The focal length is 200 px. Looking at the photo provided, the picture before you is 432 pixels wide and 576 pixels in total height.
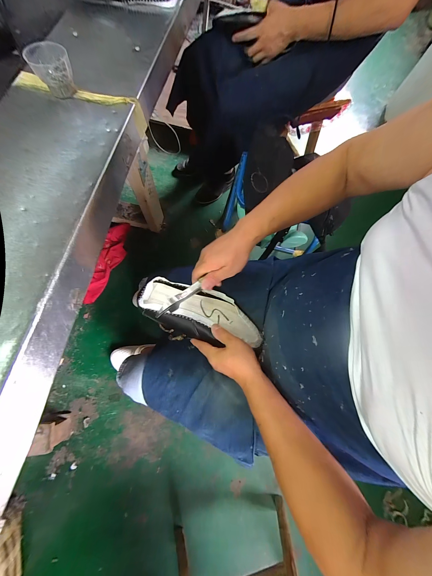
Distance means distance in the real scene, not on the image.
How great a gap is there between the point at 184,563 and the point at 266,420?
0.758m

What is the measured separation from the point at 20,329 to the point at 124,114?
38.8cm

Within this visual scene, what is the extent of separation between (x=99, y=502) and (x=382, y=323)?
1135 mm

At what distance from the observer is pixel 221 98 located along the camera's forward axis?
65.1 cm

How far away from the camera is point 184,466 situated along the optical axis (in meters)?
0.825

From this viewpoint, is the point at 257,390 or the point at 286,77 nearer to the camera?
the point at 257,390

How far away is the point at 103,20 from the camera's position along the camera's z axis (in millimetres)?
467

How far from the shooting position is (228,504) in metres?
0.807

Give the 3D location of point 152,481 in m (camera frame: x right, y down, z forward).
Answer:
(-0.254, 0.768, 0.813)

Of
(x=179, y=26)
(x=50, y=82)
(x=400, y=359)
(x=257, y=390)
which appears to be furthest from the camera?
(x=179, y=26)

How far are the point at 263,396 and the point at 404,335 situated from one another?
0.666ft

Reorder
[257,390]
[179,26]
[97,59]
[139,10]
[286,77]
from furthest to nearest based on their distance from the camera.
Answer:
[286,77] → [179,26] → [139,10] → [97,59] → [257,390]

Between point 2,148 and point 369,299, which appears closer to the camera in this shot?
point 369,299

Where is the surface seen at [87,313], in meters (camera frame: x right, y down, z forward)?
(-0.605, 0.121, 0.962)

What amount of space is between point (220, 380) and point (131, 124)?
50.6 centimetres

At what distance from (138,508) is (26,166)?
114.0 cm

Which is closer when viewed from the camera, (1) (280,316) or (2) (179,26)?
(1) (280,316)

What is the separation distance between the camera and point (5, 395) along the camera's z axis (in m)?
0.249

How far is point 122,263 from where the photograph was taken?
1.032 meters

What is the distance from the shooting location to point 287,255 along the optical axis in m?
0.839

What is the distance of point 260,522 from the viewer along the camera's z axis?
784 mm

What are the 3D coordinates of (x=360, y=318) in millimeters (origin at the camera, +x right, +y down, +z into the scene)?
(158, 33, 224)

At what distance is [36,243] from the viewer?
302 mm
